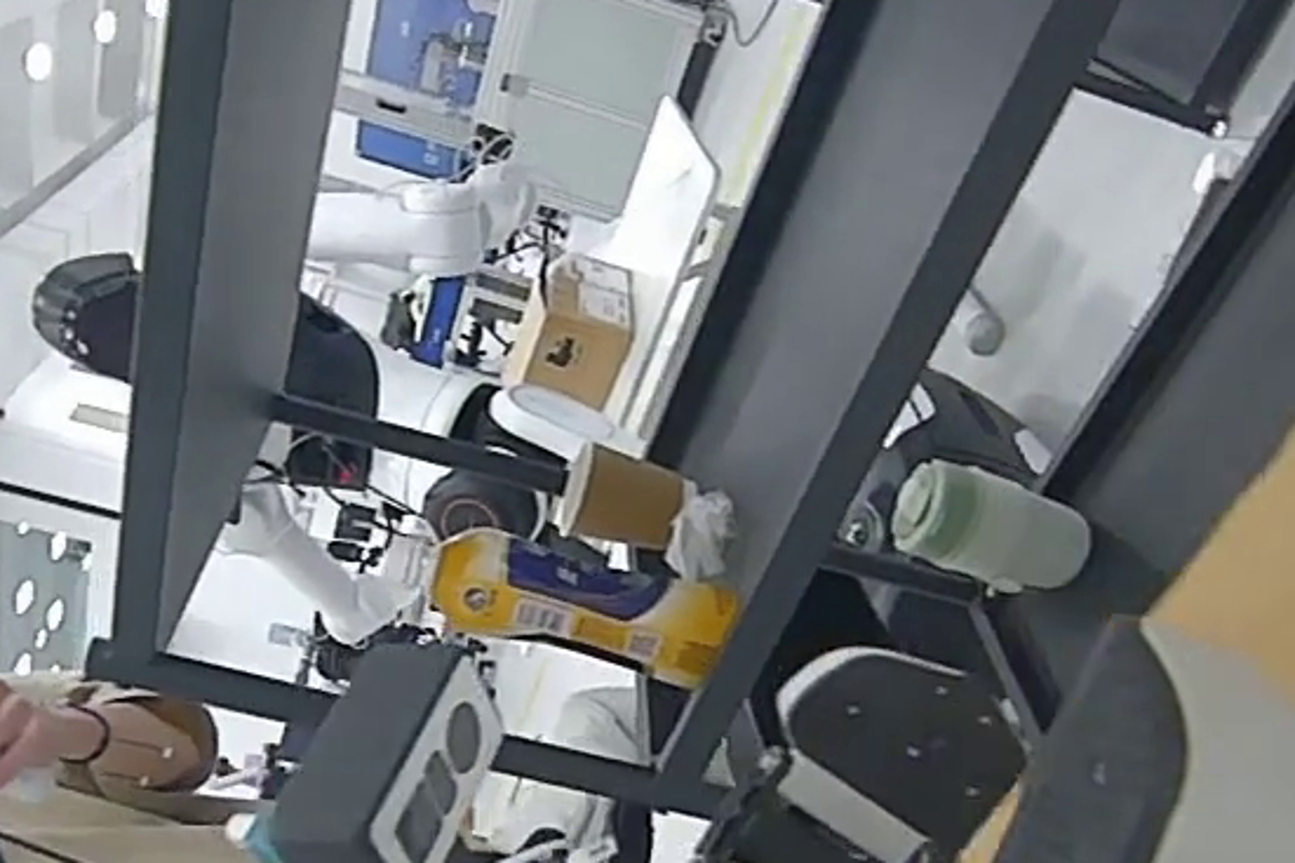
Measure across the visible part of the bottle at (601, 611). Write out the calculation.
True size ≈ 17.0 cm
Endpoints: (432, 570), (722, 641)
Size in the image = √((722 - 432)² + (641 - 570)²) = 299 px
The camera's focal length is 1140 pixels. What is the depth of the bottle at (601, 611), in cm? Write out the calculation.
Distance = focal length × true size / size in the image = 1140 × 17.0 / 299 = 64.8 cm
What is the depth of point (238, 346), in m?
0.640
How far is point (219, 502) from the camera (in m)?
0.701
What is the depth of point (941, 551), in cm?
87.8
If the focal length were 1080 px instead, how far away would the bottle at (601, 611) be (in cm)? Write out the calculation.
Distance = focal length × true size / size in the image = 1080 × 17.0 / 299 = 61.4 cm
